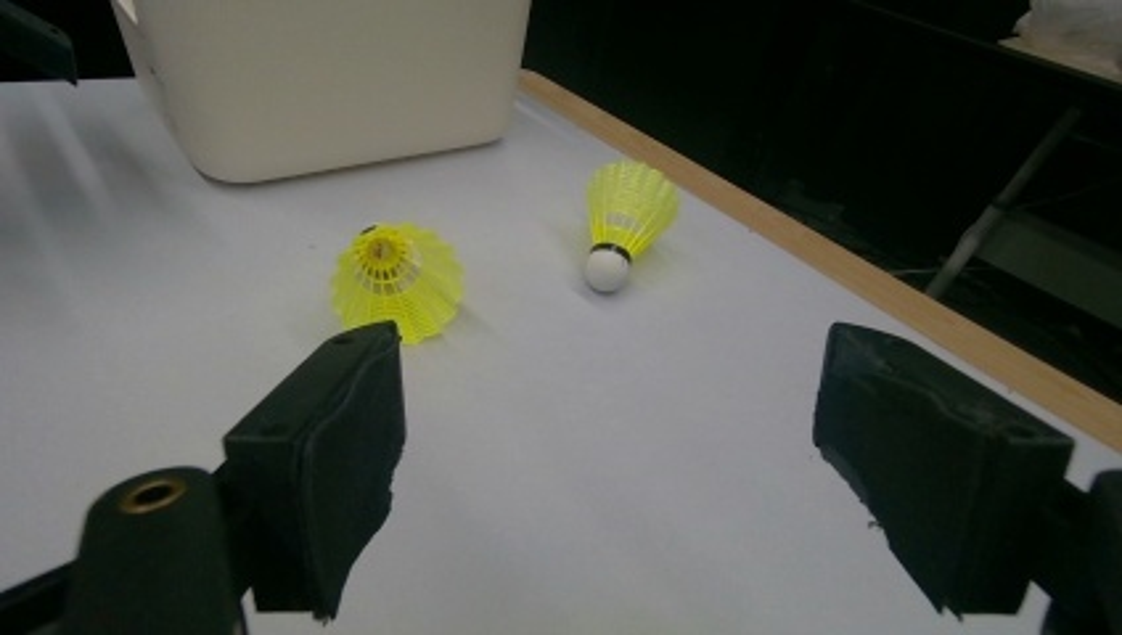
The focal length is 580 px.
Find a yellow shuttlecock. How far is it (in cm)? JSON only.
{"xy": [398, 271], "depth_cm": 29.0}
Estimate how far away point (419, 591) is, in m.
0.204
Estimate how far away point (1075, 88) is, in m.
0.840
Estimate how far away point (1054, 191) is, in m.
1.347
